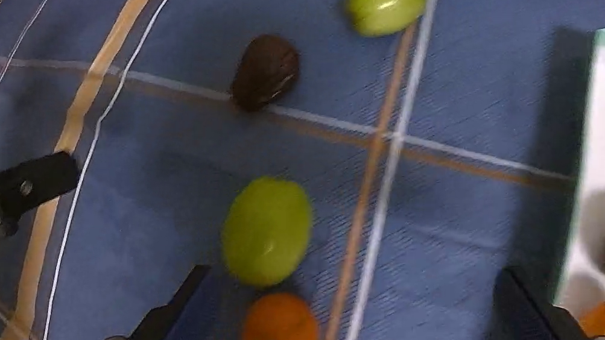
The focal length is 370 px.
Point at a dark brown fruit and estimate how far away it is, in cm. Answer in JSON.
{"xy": [265, 73], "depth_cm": 18.6}
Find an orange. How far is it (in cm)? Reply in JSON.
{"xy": [278, 334], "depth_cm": 13.5}
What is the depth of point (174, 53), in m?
0.226
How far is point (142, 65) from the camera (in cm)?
22.7
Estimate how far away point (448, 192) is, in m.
0.179
